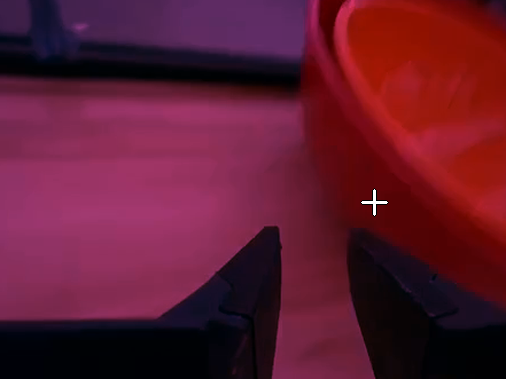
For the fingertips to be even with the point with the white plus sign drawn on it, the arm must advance 73 mm.
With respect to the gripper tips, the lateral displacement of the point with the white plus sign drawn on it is 34 mm right.
